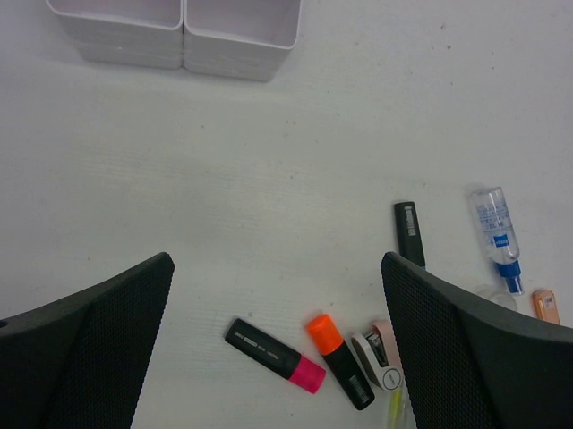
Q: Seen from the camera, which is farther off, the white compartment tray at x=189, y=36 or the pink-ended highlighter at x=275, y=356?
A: the pink-ended highlighter
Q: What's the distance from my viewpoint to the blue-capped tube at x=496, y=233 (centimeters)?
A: 40.3 cm
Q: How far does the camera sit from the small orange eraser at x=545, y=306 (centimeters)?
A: 42.9 cm
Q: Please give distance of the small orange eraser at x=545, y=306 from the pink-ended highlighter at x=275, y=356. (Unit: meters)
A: 0.347 m
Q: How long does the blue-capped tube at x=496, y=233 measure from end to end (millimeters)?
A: 133 mm
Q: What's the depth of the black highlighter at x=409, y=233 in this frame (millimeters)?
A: 382 mm
